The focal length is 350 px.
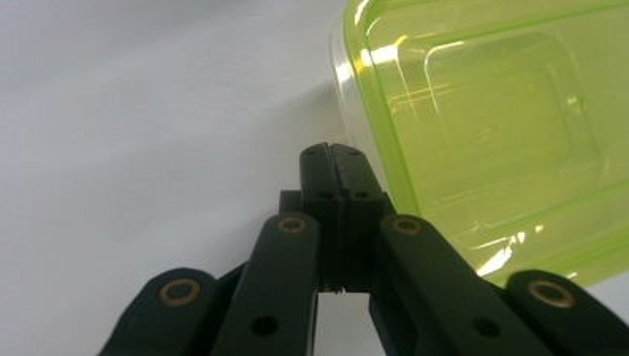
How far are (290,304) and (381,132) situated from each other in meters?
0.12

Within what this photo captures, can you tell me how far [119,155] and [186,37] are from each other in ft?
0.18

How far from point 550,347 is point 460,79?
0.15 meters

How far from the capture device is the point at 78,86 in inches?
5.18

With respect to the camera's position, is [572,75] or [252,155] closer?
[252,155]

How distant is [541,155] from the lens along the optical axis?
7.21 inches

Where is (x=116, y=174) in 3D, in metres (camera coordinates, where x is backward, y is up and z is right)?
(-0.133, 0.001, -0.078)

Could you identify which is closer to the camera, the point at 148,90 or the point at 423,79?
the point at 148,90

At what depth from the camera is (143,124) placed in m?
0.14

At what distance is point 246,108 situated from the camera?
0.15 m

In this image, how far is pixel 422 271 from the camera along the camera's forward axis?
0.210 ft

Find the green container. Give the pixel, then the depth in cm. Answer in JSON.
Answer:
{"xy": [485, 127], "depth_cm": 17.8}

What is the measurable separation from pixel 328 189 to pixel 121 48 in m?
0.11

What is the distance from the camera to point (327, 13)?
162 millimetres

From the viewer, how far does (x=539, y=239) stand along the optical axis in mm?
179

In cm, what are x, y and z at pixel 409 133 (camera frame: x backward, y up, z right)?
(-17.1, 2.2, 4.7)

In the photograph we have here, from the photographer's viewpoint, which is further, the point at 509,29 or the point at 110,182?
the point at 509,29

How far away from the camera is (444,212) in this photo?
171 mm
